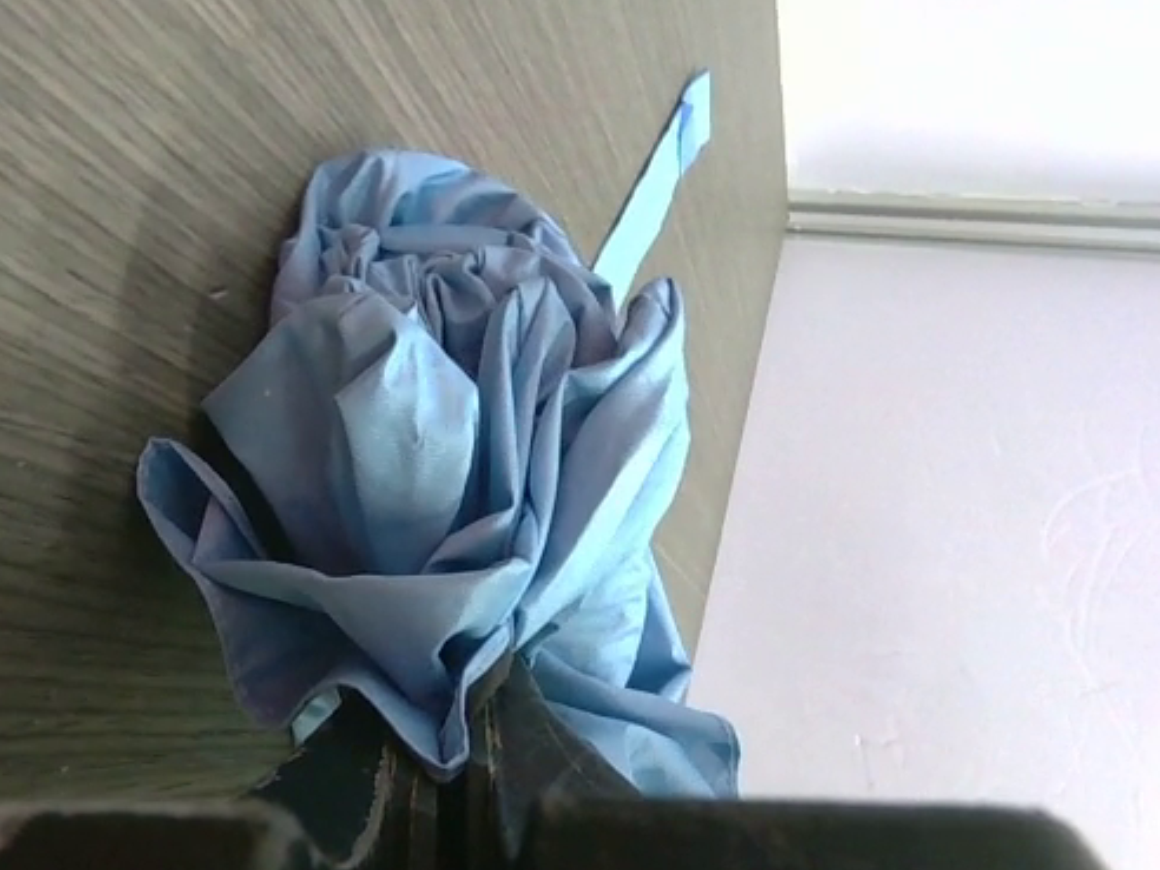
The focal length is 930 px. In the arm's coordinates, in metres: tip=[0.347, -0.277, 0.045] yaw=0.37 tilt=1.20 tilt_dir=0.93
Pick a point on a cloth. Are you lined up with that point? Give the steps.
Cloth: pixel (451, 418)
Where the gripper would land if lowered vertically: (446, 656)
Gap right in the image ≈ -0.022 m
Gap up in the image ≈ 0.045 m
Image right, in the arm's axes = (cos(yaw), sin(yaw)) = (cos(0.37), sin(0.37)) = (0.932, 0.362)
Image up, in the arm's axes = (-sin(yaw), cos(yaw)) = (-0.362, 0.932)
Move = gap right × image right + gap up × image up = -0.022 × (0.932, 0.362) + 0.045 × (-0.362, 0.932) = (-0.037, 0.034) m
New position = tip + move = (0.347, -0.277) + (-0.037, 0.034) = (0.310, -0.243) m
Length of the move = √((-0.037)² + 0.034²) = 0.050 m
Lined up (within 0.02 m)? 0.050 ≥ 0.02, so no
